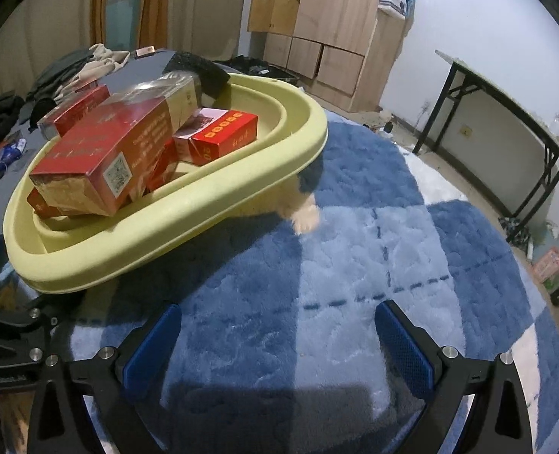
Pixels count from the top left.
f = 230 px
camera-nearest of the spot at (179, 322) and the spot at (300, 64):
The spot at (179, 322).
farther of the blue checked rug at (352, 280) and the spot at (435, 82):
The spot at (435, 82).
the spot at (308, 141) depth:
11.5 cm.
